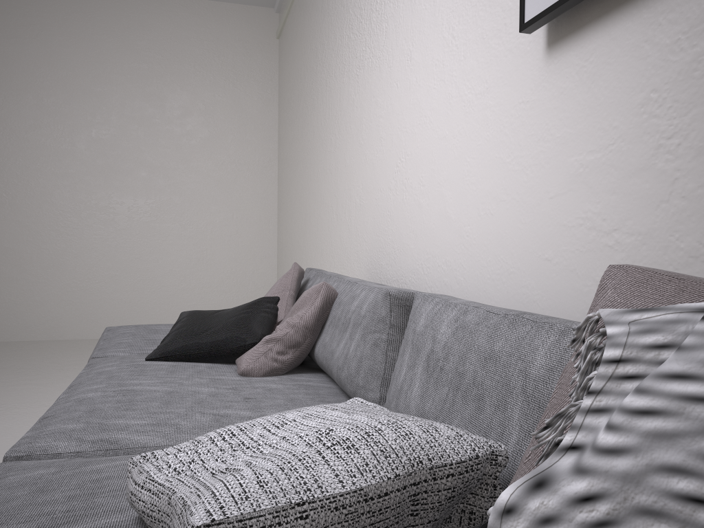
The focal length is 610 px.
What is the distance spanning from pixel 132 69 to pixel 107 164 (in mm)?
911

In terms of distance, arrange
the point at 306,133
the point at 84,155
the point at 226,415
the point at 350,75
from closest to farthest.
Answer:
the point at 226,415
the point at 350,75
the point at 306,133
the point at 84,155

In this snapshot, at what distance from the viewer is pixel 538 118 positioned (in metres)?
1.44

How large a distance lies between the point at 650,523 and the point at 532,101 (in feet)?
4.12

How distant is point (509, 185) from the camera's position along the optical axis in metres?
1.58

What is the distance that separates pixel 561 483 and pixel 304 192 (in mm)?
4229

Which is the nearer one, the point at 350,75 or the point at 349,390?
the point at 349,390

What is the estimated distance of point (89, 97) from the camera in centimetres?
554

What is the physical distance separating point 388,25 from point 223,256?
3.79m

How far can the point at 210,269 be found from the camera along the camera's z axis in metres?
5.89

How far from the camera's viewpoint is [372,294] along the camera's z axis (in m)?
1.57

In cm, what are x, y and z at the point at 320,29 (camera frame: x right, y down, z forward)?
(-36, -154, 398)

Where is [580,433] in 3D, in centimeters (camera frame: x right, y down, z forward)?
(15, 13, 45)

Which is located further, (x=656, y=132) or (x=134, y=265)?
(x=134, y=265)

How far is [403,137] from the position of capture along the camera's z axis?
238 cm

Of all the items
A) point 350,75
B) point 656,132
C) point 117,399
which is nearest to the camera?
point 656,132

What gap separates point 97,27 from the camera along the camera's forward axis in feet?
18.2

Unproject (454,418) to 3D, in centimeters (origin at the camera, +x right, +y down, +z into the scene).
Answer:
(13, 25, 99)

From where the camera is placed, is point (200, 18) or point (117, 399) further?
point (200, 18)

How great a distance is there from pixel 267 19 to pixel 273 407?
17.3ft

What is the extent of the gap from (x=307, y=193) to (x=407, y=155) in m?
2.18

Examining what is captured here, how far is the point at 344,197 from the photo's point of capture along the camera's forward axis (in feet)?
11.0

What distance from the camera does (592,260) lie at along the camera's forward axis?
4.09 feet
